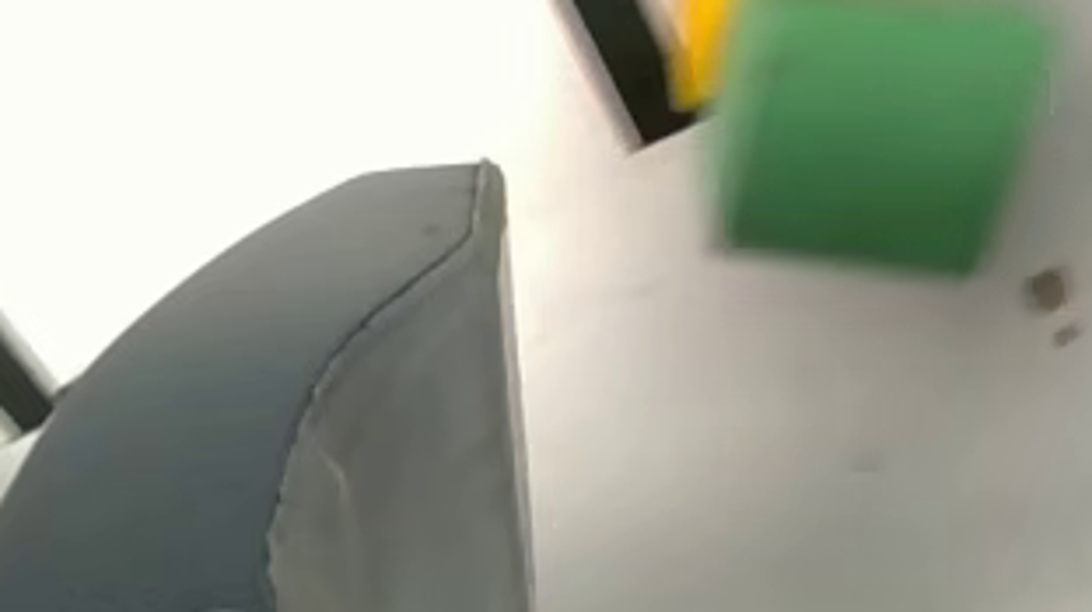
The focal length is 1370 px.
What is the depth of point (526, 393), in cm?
36.0
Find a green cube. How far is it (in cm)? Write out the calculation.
Pixel: (887, 78)
Edge pixels: (727, 81), (1029, 122)
Size in the image = √((1029 − 727)² + (122 − 81)²) = 305 px
True size ≈ 4.1 cm
Depth = focal length × true size / size in the image = 1370 × 4.1 / 305 = 18.4 cm
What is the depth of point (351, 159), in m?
0.33
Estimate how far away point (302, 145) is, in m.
0.33
